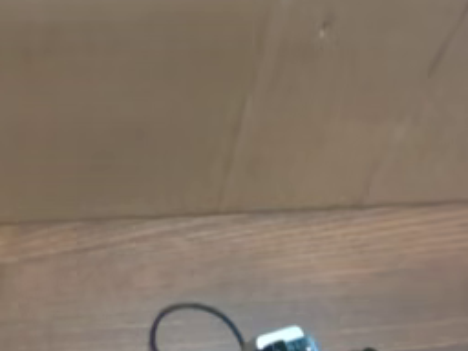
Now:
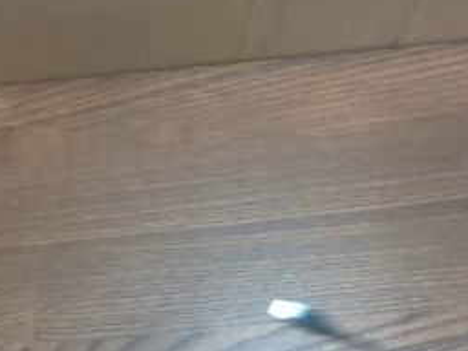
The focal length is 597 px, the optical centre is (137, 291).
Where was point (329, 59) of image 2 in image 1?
[300, 215]
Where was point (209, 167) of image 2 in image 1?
[188, 310]
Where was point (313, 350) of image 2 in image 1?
out of view
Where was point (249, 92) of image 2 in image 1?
[226, 242]
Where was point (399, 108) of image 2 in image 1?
[363, 263]
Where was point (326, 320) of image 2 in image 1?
out of view
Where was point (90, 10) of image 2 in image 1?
[84, 167]
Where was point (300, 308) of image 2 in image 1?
out of view
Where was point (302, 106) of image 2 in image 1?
[275, 257]
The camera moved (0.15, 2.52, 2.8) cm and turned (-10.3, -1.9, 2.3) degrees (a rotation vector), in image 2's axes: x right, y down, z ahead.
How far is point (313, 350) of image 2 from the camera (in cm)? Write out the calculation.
Same point in image 1: out of view, so can't triangulate
Estimated depth ~ 48.7 cm
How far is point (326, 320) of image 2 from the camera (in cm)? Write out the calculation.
Same point in image 1: out of view, so can't triangulate
Estimated depth ~ 49.3 cm
